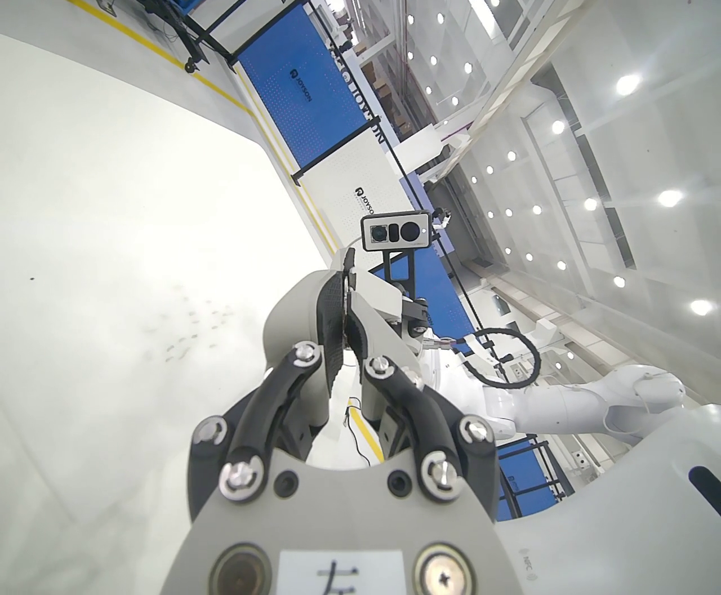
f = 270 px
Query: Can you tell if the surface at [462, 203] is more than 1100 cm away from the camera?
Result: nope
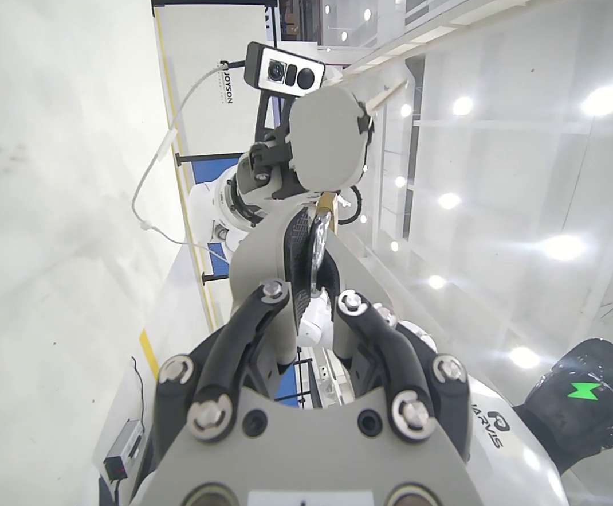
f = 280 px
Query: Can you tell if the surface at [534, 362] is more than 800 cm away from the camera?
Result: nope
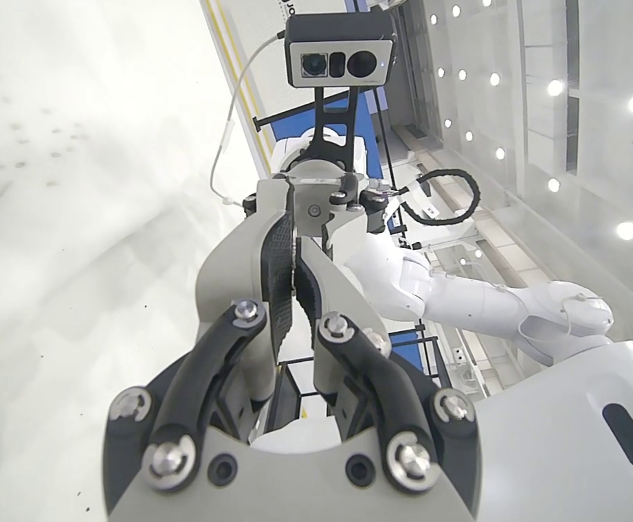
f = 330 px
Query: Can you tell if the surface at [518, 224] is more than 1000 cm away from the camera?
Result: nope
